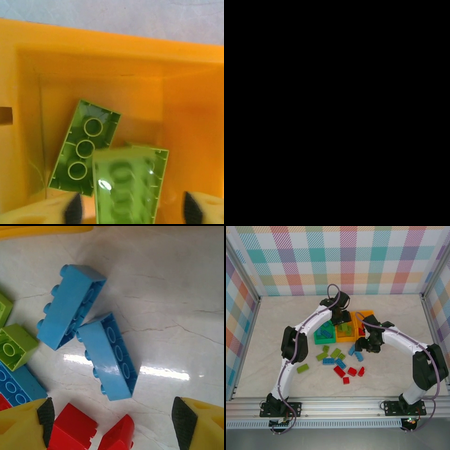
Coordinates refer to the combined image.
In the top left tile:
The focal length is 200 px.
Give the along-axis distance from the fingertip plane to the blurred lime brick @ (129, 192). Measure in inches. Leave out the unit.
1.0
